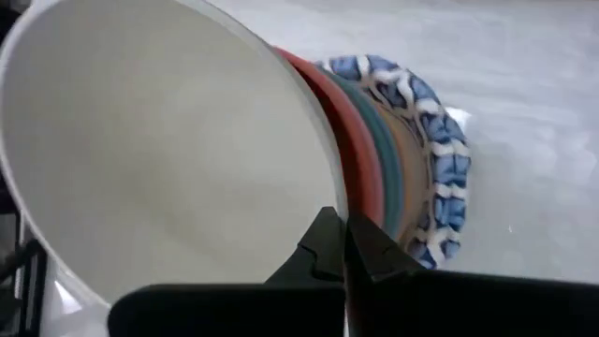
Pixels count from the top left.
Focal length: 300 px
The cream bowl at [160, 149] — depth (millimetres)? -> 164 millimeters.
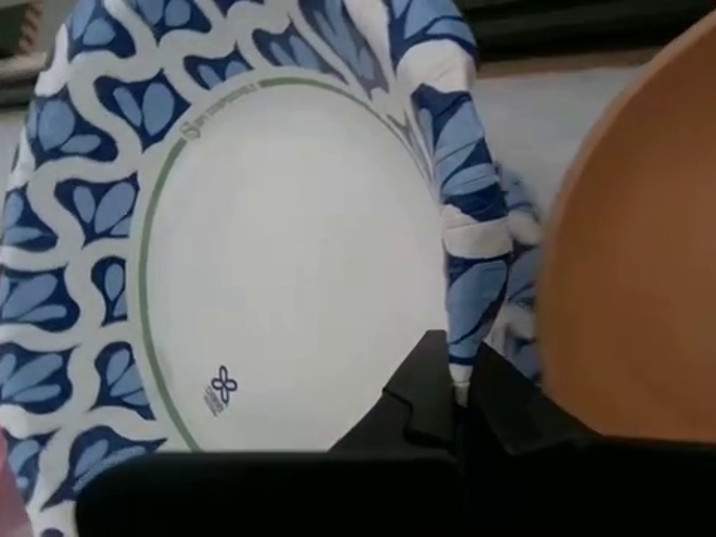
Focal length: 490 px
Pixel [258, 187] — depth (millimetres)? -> 159 millimeters.
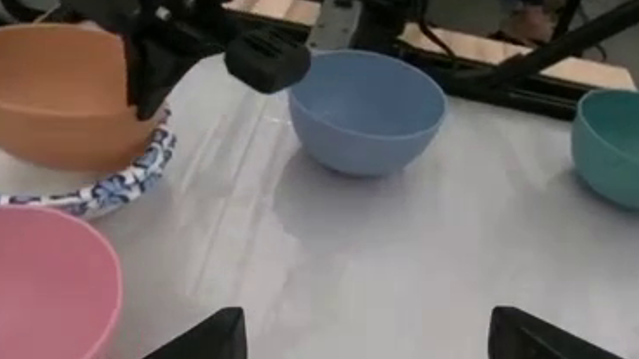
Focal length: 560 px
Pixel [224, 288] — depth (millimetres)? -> 423 millimeters.
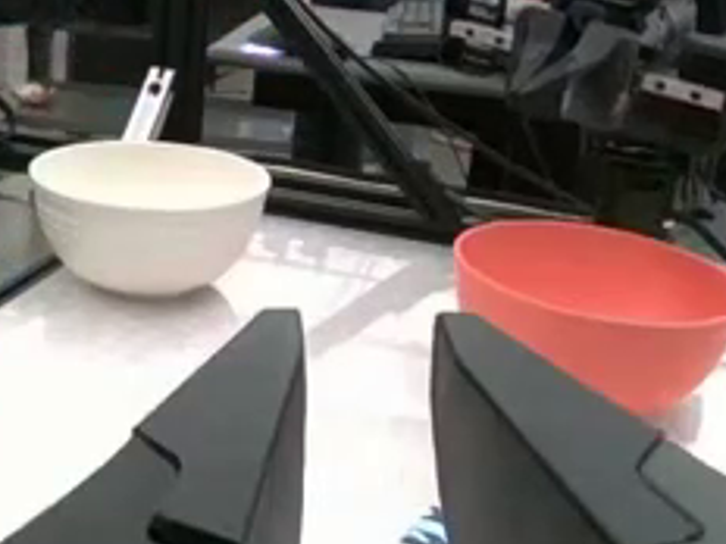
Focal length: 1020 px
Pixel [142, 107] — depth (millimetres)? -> 797 millimeters.
